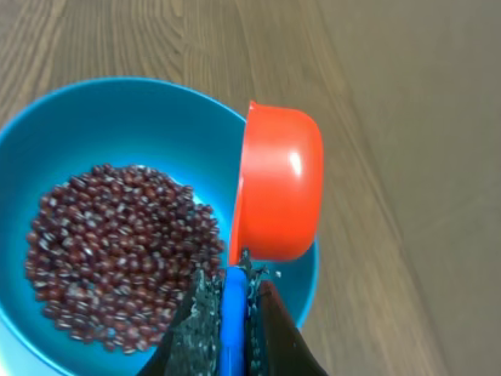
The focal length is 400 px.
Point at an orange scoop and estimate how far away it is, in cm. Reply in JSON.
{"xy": [282, 155], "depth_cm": 13.0}
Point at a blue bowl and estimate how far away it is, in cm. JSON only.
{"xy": [115, 120], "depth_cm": 24.0}
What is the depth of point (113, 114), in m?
0.236
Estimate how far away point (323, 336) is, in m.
0.311
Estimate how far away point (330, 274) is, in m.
0.351
